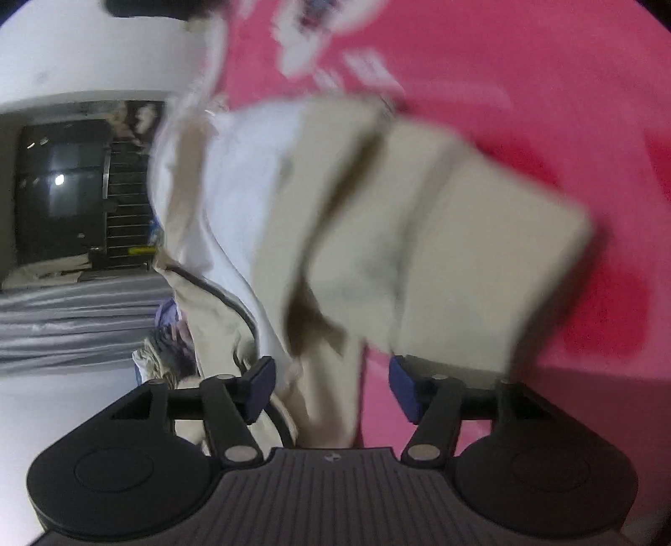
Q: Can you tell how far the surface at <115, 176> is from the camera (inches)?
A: 99.7in
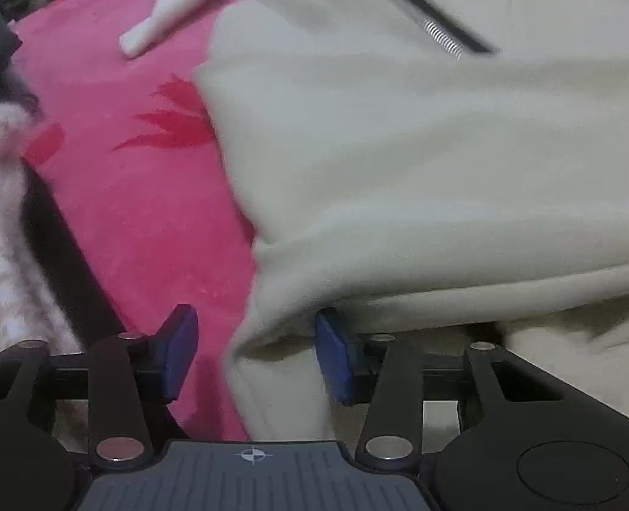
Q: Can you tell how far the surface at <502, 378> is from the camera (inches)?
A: 3.6in
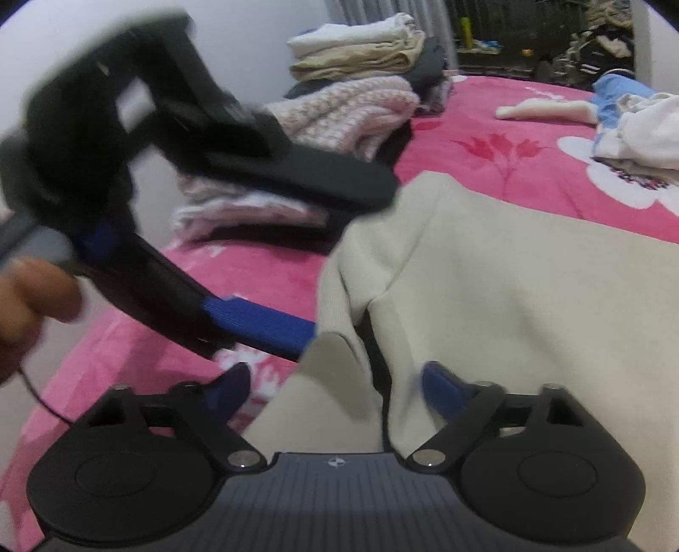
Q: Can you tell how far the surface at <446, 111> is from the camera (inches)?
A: 18.3in
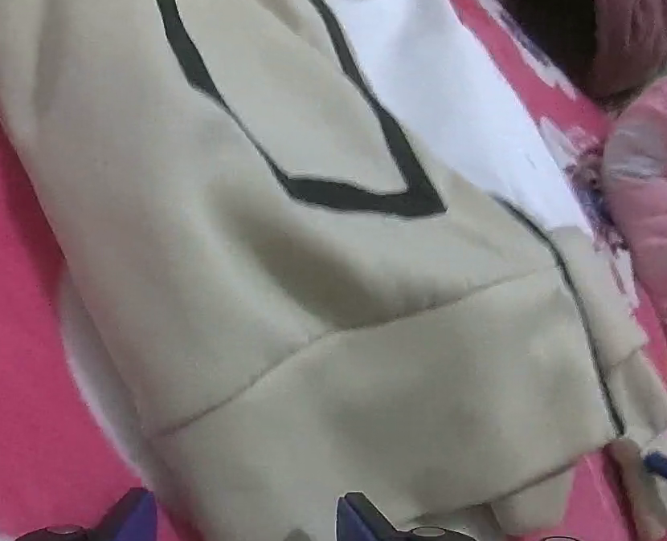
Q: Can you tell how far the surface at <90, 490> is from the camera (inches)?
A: 5.5in
